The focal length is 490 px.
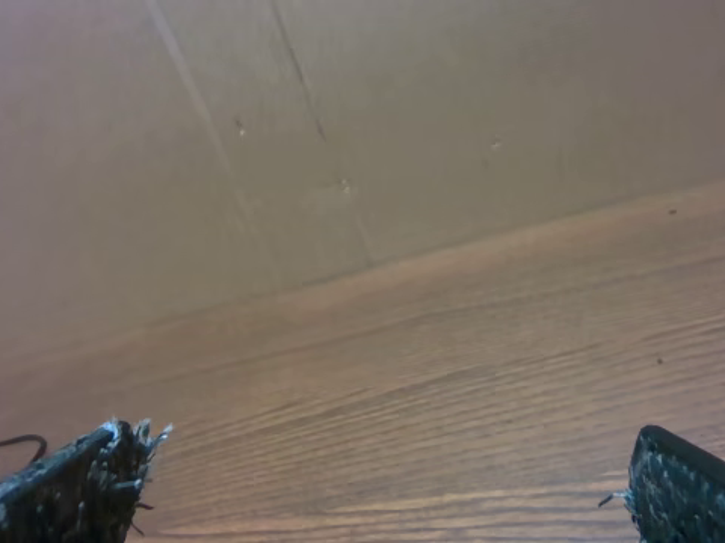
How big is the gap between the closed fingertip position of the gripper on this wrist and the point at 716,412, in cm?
28.2

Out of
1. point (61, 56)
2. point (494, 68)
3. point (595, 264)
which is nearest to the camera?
point (595, 264)

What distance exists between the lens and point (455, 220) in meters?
0.619

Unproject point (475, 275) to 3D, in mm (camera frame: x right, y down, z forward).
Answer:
(126, 4, 541)

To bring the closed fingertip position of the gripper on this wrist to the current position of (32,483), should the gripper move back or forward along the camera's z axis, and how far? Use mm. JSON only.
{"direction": "back", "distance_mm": 26}

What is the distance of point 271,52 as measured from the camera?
0.571 metres

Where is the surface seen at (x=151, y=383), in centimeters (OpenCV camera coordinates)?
(-25.0, 13.4, 60.2)

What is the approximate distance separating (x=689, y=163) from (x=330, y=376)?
18.44 inches

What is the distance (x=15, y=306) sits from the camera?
0.826 m

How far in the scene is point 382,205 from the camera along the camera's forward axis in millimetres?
628

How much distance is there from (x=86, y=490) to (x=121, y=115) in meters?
0.664

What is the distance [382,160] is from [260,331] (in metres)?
0.260

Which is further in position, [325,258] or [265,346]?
[325,258]

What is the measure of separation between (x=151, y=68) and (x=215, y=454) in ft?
1.509

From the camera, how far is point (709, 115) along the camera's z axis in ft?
1.672

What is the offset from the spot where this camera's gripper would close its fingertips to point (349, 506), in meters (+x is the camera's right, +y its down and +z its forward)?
(-0.014, 0.122, 0.232)

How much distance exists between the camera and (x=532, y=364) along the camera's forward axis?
378 millimetres

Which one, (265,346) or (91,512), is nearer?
(91,512)

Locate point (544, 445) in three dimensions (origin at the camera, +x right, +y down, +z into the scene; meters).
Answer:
(0.117, 0.112, 0.307)

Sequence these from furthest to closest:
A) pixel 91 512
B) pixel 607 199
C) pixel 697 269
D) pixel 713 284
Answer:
1. pixel 607 199
2. pixel 697 269
3. pixel 713 284
4. pixel 91 512

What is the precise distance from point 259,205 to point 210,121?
0.120 metres

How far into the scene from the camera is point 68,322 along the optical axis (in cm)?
81.9

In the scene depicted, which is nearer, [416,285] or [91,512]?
[91,512]

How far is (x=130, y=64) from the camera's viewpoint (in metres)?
0.609

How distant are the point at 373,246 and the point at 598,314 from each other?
1.058 ft

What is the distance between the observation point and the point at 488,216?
1.994ft

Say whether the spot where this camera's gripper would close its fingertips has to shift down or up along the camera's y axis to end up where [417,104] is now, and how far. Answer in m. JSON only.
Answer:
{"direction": "up", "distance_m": 0.228}
